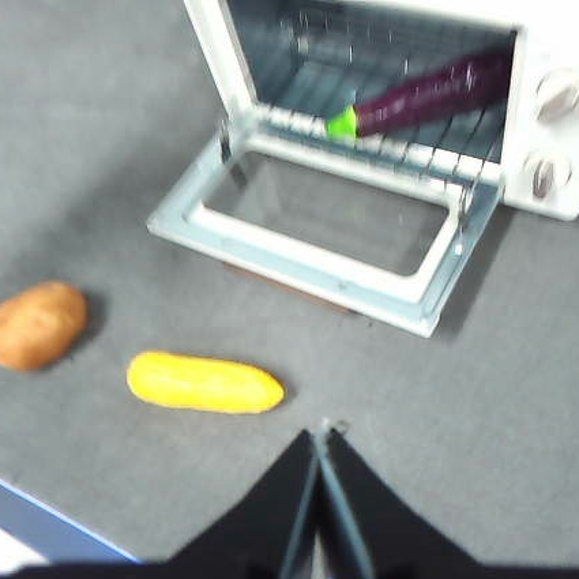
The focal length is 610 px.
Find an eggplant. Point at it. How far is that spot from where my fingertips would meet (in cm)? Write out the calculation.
Where the fingertips would meet: pixel (321, 443), depth ≈ 13.4 cm
Eggplant: pixel (472, 82), depth ≈ 48.9 cm
Forward = object depth − fingertip depth = 48.9 − 13.4 = 35.5 cm
Right of the fingertips ≈ 11.9 cm
Down from the fingertips ≈ -21.9 cm
Distance = √(forward² + right² + down²) = √(35.5² + 11.9² + (-21.9)²) = 43.4 cm
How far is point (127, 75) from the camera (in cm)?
75.8
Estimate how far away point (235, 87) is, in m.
0.60
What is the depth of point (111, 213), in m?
0.66
